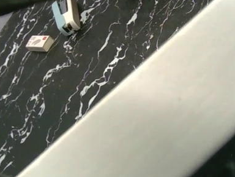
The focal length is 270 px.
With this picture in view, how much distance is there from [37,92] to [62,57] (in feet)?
0.269

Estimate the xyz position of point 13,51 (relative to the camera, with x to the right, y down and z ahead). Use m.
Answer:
(-0.231, -0.083, 0.637)

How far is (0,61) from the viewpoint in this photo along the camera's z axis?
64.0cm

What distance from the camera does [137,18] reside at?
49.7cm

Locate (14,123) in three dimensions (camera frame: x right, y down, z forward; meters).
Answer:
(-0.185, 0.063, 0.511)

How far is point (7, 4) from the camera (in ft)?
1.042

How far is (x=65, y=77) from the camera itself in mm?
509

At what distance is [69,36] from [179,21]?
238mm

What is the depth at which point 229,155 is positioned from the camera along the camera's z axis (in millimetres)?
86

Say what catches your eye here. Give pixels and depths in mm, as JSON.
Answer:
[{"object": "little white box", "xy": [39, 42], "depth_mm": 578}]

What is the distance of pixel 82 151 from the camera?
10.5cm

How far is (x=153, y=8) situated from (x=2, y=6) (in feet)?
0.871

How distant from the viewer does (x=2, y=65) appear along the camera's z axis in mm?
628

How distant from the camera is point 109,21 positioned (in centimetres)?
53.0

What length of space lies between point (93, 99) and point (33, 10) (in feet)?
1.195
